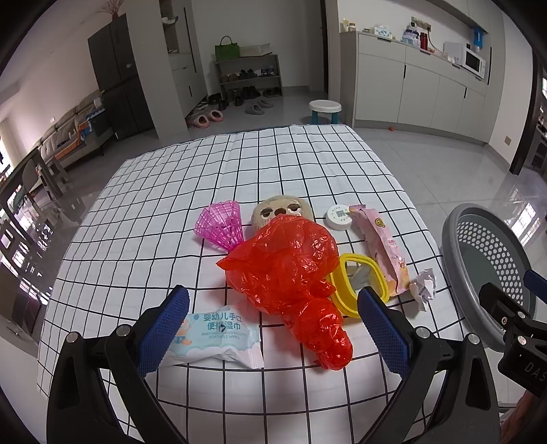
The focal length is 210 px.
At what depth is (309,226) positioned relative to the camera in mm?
162

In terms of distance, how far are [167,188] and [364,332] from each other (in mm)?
408

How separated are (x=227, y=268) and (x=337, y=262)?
0.093 m

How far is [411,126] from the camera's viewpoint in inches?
55.55

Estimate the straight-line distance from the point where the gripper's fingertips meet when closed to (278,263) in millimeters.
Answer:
26

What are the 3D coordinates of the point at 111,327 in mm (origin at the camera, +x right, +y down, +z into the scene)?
(-217, 132, 193)

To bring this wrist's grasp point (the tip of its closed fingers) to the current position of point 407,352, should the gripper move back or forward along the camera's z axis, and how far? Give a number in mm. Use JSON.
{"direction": "back", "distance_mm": 75}

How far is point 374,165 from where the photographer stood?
364 millimetres

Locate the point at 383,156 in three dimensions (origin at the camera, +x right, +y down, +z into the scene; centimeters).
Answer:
(72.2, -47.8, 119.6)

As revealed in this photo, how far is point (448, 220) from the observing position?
235 mm

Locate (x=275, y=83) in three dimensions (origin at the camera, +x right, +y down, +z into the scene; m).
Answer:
(0.020, -1.949, 2.317)

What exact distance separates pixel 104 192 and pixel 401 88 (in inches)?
75.72

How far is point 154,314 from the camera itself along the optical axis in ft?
0.248

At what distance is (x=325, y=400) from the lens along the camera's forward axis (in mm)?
141

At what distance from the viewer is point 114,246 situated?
0.286 meters

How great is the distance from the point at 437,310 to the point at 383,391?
0.112 metres

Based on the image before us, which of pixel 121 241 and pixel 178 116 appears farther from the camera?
pixel 178 116

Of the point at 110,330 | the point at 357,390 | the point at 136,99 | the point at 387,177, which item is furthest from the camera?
the point at 136,99

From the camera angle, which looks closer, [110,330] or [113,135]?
[110,330]

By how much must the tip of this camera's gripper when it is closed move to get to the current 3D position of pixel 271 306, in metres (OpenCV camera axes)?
(-0.002, 0.029, 0.033)

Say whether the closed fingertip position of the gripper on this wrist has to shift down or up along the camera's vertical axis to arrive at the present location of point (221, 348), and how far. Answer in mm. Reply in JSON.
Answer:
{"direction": "down", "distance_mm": 68}

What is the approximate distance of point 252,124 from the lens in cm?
167.5

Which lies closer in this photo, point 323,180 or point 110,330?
point 110,330

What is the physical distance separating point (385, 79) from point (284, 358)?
1.771 m

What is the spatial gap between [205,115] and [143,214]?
198.0 cm

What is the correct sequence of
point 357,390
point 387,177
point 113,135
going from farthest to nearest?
point 113,135 > point 387,177 > point 357,390

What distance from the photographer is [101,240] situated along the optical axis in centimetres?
30.0
